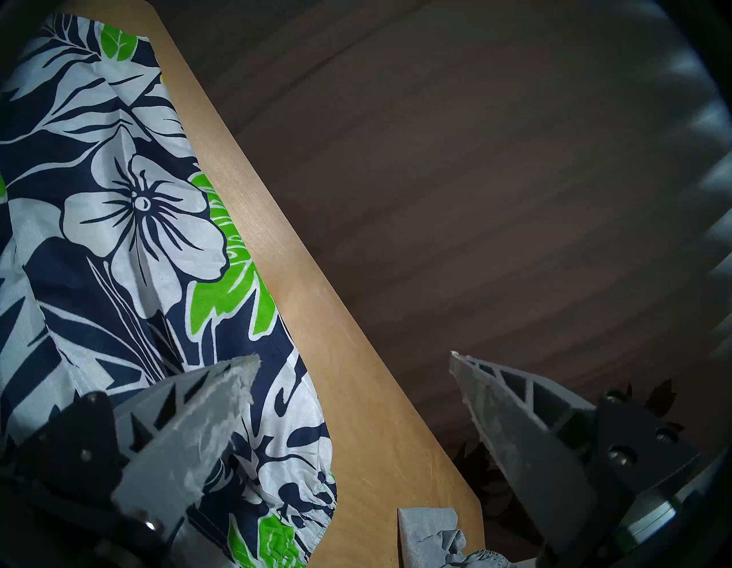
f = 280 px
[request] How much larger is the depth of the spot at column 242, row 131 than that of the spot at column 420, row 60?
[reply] 13 cm.
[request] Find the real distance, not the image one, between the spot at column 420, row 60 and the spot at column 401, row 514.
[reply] 95 cm.
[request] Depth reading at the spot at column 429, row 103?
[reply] 72 cm.
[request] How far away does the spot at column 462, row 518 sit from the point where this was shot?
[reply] 48 cm.
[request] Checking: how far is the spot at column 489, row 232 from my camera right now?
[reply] 83 cm.
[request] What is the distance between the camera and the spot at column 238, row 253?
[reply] 22 cm.
